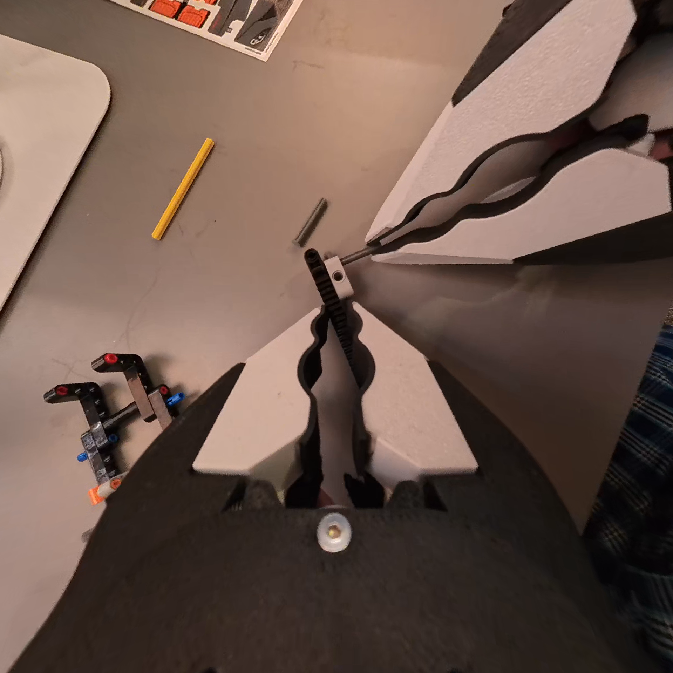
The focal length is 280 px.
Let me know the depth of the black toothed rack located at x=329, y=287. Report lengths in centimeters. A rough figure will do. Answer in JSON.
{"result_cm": 15}
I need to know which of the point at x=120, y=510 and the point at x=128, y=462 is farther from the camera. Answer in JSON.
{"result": "point at x=128, y=462"}
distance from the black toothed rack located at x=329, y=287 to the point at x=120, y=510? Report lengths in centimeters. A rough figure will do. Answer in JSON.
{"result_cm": 12}
